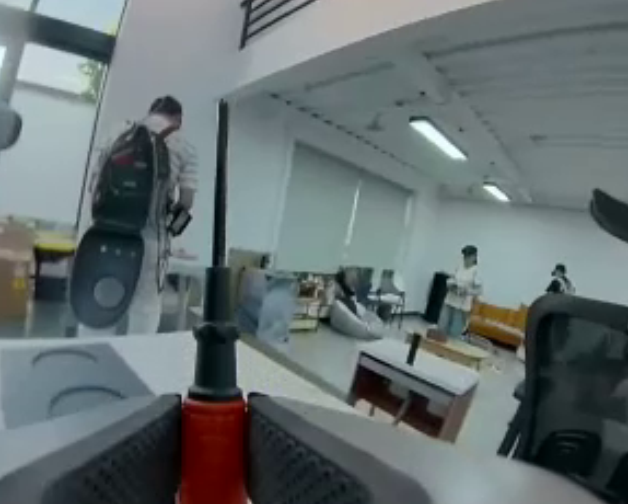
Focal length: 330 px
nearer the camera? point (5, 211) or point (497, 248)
It looks like point (5, 211) is nearer.
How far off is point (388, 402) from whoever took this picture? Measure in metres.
Roughly 1.87m.
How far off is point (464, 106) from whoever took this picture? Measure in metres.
Estimated at 3.10m.
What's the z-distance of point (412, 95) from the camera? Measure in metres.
Its depth is about 3.15m.
